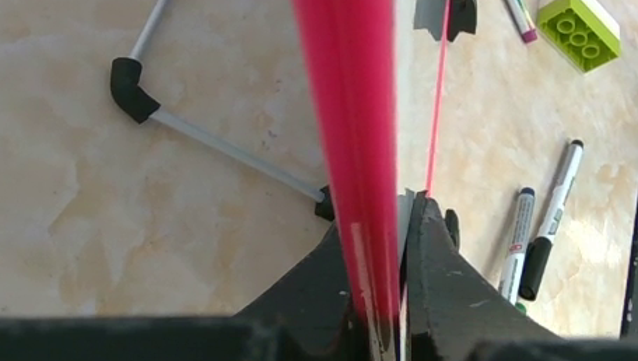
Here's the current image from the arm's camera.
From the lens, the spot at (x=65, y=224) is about 21.5 cm away.
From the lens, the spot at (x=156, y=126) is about 24.4 cm away.
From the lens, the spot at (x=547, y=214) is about 36.7 cm away.
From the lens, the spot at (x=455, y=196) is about 33.3 cm away.
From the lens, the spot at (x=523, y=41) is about 42.7 cm away.
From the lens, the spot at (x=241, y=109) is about 26.8 cm away.
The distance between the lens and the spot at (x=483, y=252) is 33.2 cm.
